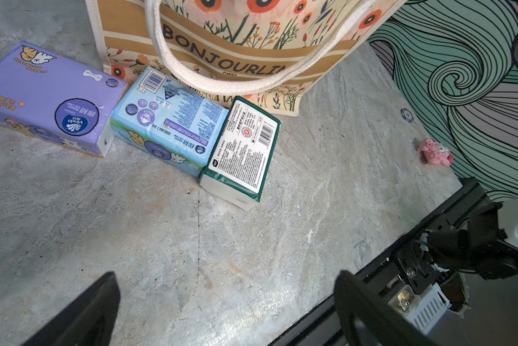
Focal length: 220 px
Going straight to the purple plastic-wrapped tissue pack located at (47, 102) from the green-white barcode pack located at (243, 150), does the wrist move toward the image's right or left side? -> left
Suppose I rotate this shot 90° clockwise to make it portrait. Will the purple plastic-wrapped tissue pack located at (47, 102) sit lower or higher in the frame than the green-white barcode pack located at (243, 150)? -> higher
